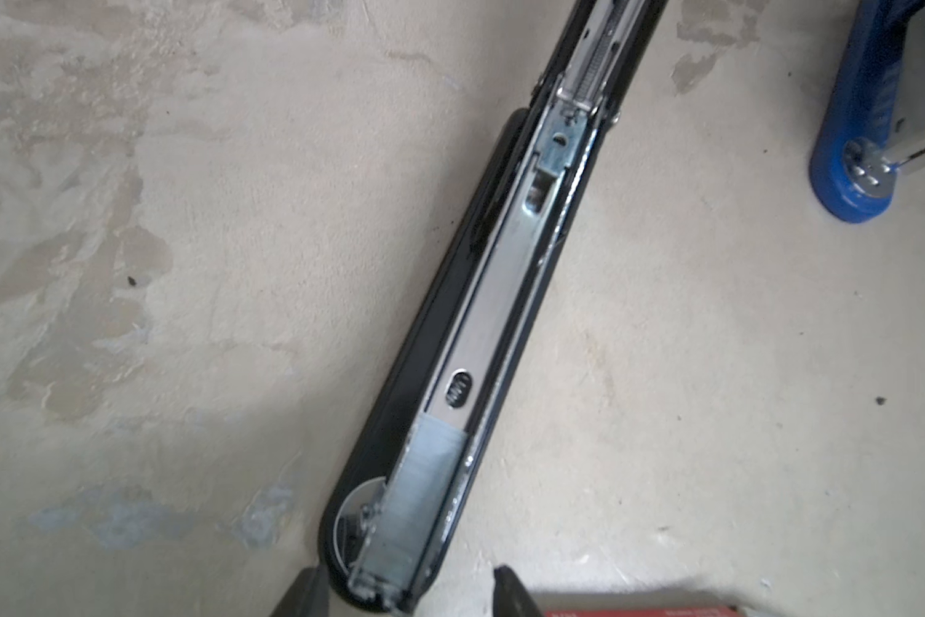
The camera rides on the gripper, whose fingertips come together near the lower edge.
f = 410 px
(1) left/right + up/down from the tool axis to the blue stapler at (861,159)
(A) left: 20.7 centimetres and down: 7.8 centimetres
(B) right: 20.7 centimetres and down: 7.8 centimetres
(C) left: 20.7 centimetres and up: 7.8 centimetres
(D) right: 20.7 centimetres and up: 7.8 centimetres
Solution: D
(2) Is the gripper going to be short of the blue stapler at (861,159) even after moving 20 centimetres in the direction it points?
(A) No
(B) Yes
Solution: A
